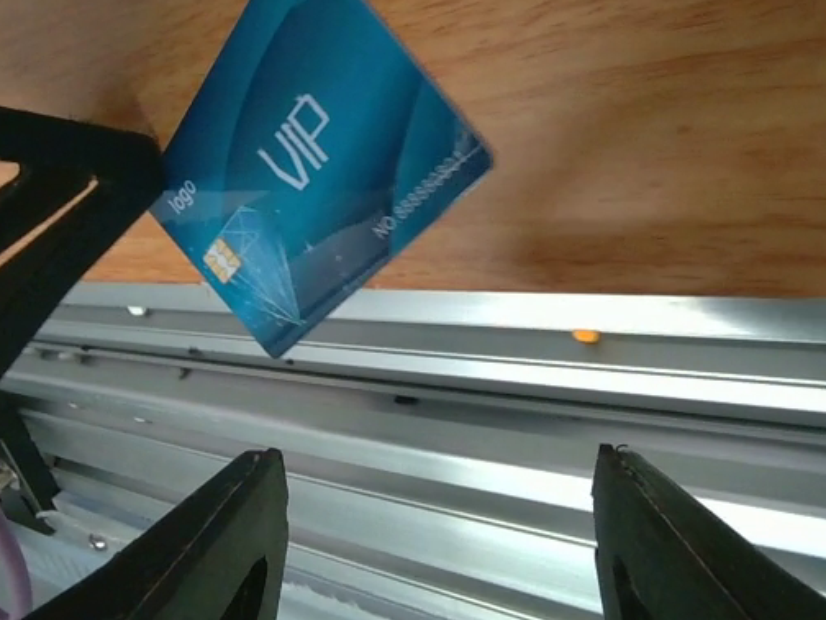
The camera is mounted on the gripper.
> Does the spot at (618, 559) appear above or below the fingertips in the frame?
Below
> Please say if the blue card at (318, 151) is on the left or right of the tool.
Left
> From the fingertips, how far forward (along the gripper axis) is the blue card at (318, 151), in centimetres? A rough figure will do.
5 centimetres
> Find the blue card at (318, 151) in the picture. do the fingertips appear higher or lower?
Lower
